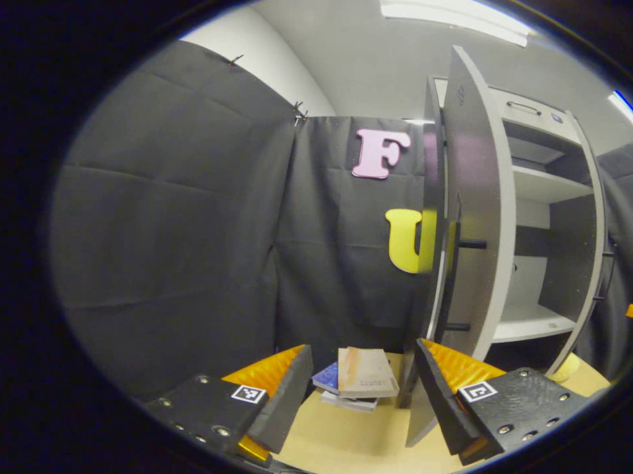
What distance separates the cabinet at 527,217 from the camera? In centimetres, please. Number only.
45.5
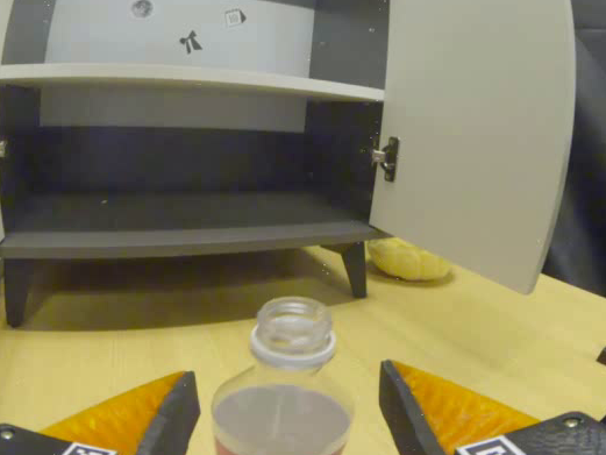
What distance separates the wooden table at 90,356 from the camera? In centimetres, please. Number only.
34.2
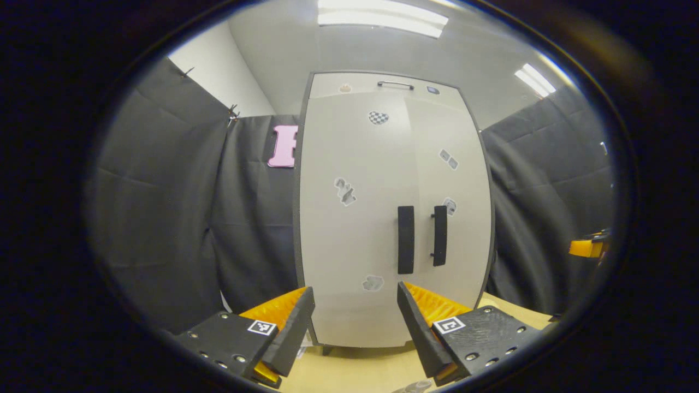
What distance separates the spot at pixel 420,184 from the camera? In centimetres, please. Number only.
37.3
